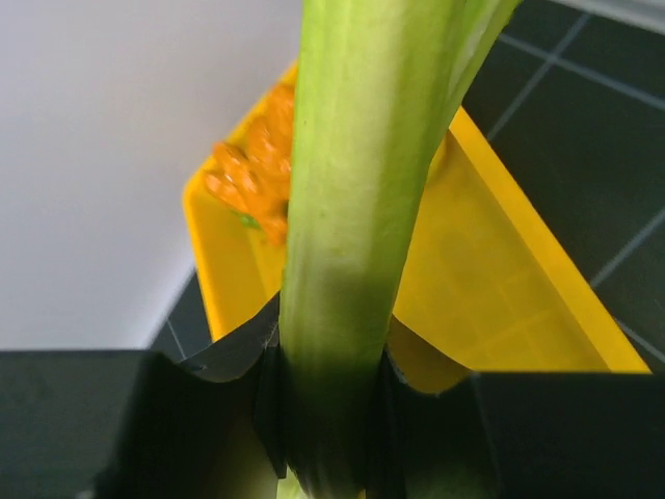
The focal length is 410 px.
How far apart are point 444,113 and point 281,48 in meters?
0.35

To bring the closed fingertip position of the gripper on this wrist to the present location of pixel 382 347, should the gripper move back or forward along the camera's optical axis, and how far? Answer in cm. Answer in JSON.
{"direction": "back", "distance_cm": 6.6}

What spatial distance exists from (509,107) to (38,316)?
0.47 meters

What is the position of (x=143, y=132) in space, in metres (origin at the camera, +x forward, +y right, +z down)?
(0.355, -0.167, -0.102)

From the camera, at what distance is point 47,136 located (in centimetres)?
31.6

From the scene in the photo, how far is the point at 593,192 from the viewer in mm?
231

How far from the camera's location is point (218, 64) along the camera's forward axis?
0.35 m

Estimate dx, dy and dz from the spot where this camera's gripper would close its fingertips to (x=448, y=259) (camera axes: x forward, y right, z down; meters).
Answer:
(0.125, 0.080, -0.011)

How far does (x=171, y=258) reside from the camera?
456 millimetres

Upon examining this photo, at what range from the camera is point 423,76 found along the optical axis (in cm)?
5.9

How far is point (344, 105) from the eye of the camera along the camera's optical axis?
6.1 centimetres

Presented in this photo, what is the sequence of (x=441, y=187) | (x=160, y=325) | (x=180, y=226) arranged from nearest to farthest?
1. (x=441, y=187)
2. (x=180, y=226)
3. (x=160, y=325)

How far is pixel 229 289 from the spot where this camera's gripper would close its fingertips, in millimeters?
231

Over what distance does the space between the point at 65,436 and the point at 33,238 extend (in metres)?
0.41

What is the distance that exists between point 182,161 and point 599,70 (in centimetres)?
34.1

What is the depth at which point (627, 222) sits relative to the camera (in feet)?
0.72

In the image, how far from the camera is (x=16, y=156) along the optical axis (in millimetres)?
313

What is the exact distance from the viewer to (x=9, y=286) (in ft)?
1.22

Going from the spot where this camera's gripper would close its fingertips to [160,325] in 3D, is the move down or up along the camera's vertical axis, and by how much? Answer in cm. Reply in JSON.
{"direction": "down", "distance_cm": 7.5}

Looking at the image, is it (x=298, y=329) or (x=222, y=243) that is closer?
(x=298, y=329)

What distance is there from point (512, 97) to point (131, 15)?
28.0cm

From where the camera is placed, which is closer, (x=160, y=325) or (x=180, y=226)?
(x=180, y=226)

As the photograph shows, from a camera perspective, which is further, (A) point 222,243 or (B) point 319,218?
(A) point 222,243

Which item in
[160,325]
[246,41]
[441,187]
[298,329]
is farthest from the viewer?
[160,325]

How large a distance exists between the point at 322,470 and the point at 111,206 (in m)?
0.37

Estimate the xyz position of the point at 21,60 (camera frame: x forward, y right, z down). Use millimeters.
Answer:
(279, -217, -130)

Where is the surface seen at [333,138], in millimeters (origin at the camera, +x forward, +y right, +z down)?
(64, 0, -17)
